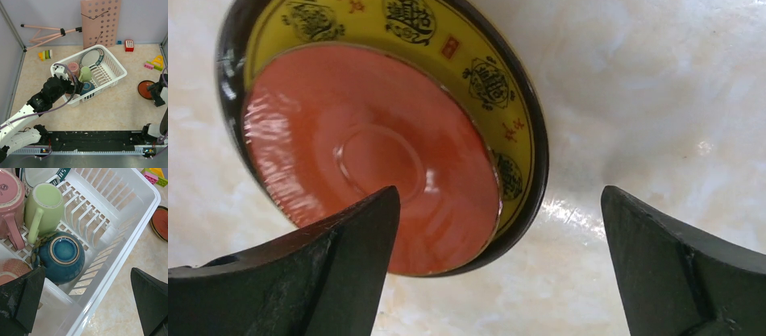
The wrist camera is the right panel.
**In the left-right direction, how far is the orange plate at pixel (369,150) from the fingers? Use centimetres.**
Just about 5.8cm left.

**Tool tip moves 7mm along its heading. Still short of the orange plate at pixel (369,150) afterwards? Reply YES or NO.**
YES

